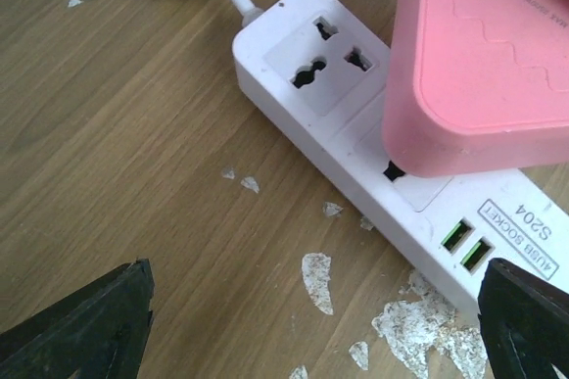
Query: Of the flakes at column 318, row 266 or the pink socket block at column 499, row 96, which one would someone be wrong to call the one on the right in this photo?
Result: the flakes
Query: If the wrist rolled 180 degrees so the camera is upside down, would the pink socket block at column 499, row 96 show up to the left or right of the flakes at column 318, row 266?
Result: left
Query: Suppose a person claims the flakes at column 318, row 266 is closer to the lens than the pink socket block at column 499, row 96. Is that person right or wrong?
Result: wrong
